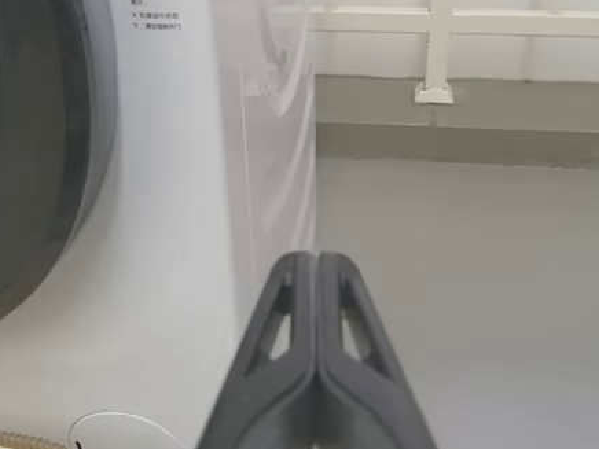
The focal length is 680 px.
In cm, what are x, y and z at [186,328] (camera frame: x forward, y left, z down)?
(48.9, 8.1, 7.4)

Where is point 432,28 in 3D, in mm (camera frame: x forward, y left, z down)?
(1138, -226, -337)

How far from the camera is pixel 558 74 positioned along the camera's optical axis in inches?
51.62

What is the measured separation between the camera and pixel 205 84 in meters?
0.39

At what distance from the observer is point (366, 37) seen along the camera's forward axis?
124.6 centimetres

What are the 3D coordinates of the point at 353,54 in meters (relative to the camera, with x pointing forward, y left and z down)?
(1.267, -0.102, -0.324)

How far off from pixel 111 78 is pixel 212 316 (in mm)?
183

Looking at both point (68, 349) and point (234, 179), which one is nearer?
point (234, 179)

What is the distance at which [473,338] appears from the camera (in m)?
0.82

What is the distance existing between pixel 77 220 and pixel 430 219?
0.73 metres

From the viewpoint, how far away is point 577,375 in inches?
29.89

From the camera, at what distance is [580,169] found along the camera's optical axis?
1199 mm

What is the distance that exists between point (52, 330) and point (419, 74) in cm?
94.8

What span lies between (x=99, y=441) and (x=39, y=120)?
0.31 m

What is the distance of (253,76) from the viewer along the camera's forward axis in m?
0.46

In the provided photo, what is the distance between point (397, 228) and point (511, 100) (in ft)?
1.41

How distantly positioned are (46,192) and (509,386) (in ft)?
1.79

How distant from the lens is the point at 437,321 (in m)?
0.84

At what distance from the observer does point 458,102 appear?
1.27m
